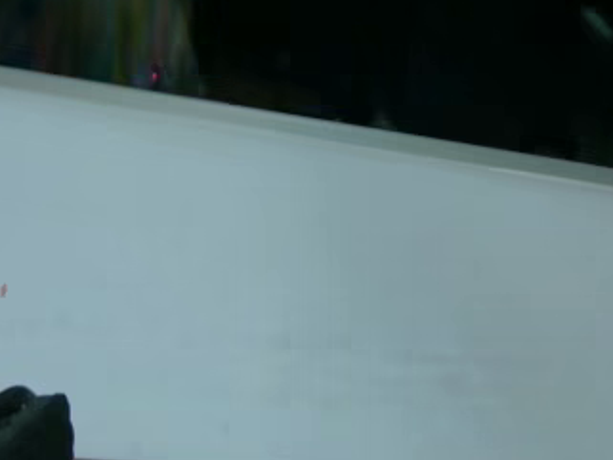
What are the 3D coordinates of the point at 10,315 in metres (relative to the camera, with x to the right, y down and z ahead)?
(-0.284, 0.082, 0.624)

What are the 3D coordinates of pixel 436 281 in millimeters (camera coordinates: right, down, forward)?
(141, 55, 666)

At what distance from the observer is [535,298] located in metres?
0.682

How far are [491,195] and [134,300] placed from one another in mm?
386

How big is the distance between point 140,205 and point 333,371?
26.3cm

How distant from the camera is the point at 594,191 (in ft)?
2.204

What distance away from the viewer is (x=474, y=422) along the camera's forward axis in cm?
69.6

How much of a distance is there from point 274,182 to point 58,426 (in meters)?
0.543

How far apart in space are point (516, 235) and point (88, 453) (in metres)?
0.500

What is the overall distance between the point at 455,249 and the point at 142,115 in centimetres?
34.9

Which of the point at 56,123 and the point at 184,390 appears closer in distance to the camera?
the point at 56,123

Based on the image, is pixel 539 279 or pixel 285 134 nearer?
pixel 285 134

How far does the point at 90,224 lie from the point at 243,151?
0.163 m

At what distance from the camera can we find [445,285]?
0.668 m

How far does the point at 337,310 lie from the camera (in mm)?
659

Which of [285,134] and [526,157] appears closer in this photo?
[285,134]

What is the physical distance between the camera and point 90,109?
60.2 centimetres

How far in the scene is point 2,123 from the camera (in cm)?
59.5

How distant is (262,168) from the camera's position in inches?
24.73

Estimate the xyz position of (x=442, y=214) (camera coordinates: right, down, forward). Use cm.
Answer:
(14.5, -1.7, 65.6)

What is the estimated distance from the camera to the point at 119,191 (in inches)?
24.28
